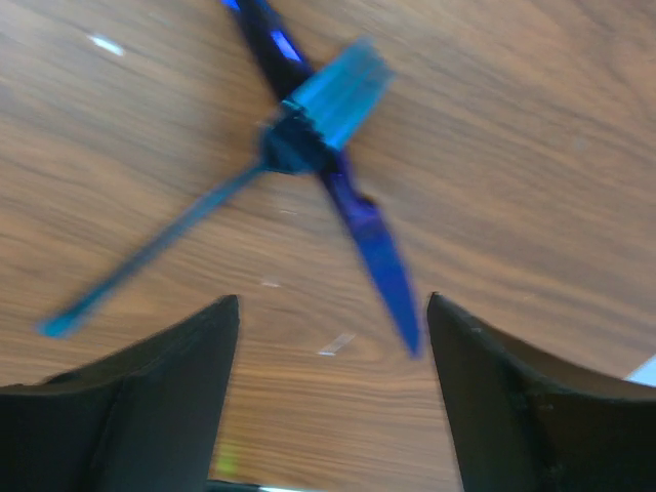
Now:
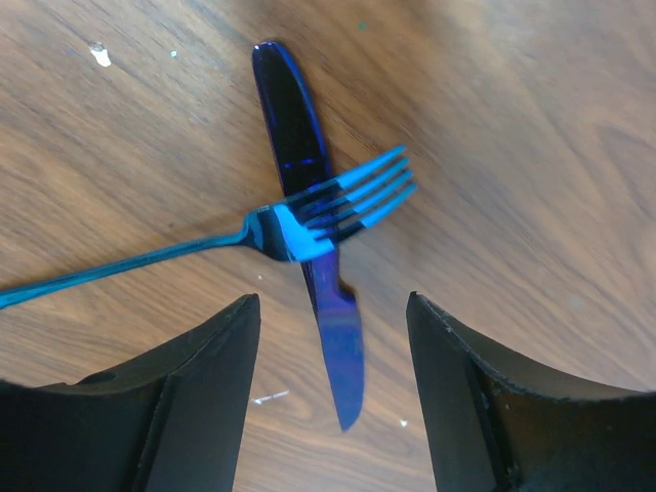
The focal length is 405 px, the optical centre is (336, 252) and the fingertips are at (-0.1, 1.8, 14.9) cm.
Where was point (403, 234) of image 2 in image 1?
[398, 126]
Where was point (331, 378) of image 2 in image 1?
[385, 303]
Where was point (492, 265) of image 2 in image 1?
[486, 130]
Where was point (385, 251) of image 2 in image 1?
[389, 149]
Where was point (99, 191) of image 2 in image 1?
[132, 170]
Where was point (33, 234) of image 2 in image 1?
[89, 232]
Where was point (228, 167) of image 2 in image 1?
[231, 110]
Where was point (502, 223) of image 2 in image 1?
[478, 83]
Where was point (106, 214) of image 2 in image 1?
[142, 191]
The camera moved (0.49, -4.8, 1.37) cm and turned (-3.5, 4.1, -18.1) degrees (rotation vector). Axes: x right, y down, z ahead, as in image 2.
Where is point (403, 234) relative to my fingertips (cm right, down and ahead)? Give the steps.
Same point in image 1: (398, 126)
Lens distortion: small
Corrected for the turn = (398, 126) rotated by (3.5, -4.1, 18.1) degrees = (410, 122)
Parallax in y = 122 − 234 = -112 px
Pixels from centre = 122 − 252 = -130 px
Depth = (focal length × move down − pixels from centre × move ahead) / parallax = (405 × (-4.8) − (-130) × 1.37) / (-112) = (-1944 − (-178.1)) / (-112) = -1765.9 / (-112) = 15.8 cm
Right of the camera = (x − centre x) × depth / focal length = (403 − 336) × 15.8 / 405 = 2.6 cm
Down from the camera = (y − centre y) × depth / focal length = (234 − 252) × 15.8 / 405 = -0.7 cm
From the fingertips = (right, down, depth) − fingertips = (2.6, -0.7, 15.8) − (-0.1, 1.8, 14.9) = (2.7, -2.5, 0.9) cm
Between the fingers? no
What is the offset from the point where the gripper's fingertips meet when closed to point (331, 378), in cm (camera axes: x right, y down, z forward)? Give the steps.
Same point in image 1: (385, 303)
Lens distortion: small
Corrected for the turn = (385, 303) rotated by (3.5, -4.1, 18.1) degrees = (342, 286)
Parallax in y = 286 − 378 = -92 px
Pixels from centre = 286 − 252 = 34 px
Depth = (focal length × move down − pixels from centre × move ahead) / parallax = (405 × (-4.8) − 34 × 1.37) / (-92) = (-1944 − 46.58) / (-92) = -1990.58 / (-92) = 21.6 cm
Right of the camera = (x − centre x) × depth / focal length = (331 − 336) × 21.6 / 405 = -0.3 cm
Down from the camera = (y − centre y) × depth / focal length = (378 − 252) × 21.6 / 405 = 6.7 cm
From the fingertips = (right, down, depth) − fingertips = (-0.3, 6.7, 21.6) − (-0.1, 1.8, 14.9) = (-0.2, 4.9, 6.7) cm
Between the fingers? no
